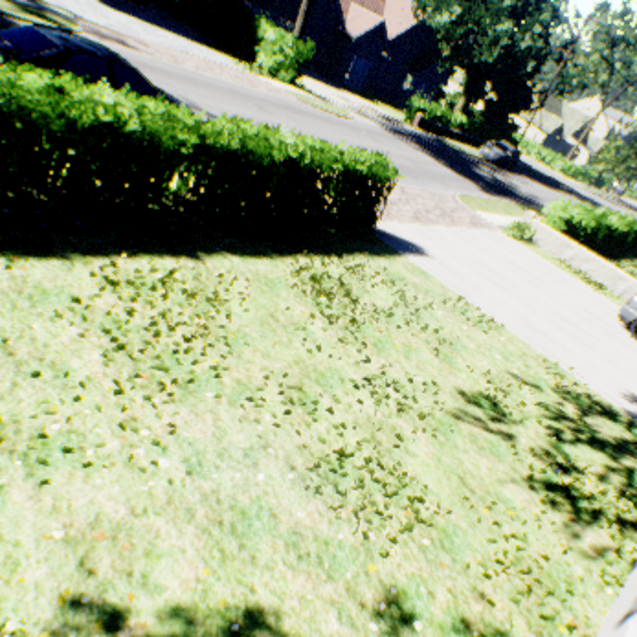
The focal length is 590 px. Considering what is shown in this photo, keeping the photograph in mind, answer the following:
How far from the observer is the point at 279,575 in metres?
5.14

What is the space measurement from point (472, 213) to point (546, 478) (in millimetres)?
17494

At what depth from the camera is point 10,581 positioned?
425 cm

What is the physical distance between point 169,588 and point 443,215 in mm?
18938

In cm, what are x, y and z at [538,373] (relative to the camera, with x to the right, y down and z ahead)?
(466, 118, 1206)

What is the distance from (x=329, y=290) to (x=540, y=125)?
80.1 metres

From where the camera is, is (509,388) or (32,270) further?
(509,388)

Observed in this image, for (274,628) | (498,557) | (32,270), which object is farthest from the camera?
(32,270)

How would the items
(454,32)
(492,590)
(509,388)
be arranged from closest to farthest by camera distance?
(492,590) → (509,388) → (454,32)

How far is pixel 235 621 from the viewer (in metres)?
4.59

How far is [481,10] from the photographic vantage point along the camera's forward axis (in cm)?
4613

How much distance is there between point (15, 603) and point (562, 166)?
252 ft

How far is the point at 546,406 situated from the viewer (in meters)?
10.7

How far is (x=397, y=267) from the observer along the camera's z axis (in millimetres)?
14364

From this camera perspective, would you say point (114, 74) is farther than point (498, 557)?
Yes

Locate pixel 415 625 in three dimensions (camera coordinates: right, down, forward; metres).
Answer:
(0.91, 2.85, 5.15)

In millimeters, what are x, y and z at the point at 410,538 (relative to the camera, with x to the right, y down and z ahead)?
(991, 2371, 6045)

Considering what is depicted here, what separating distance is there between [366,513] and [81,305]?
441 centimetres

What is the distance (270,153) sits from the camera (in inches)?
466

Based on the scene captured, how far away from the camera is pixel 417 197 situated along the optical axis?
2242cm

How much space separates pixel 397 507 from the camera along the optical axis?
657 cm

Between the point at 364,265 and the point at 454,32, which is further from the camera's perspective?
the point at 454,32

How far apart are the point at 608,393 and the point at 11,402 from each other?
11.7 m
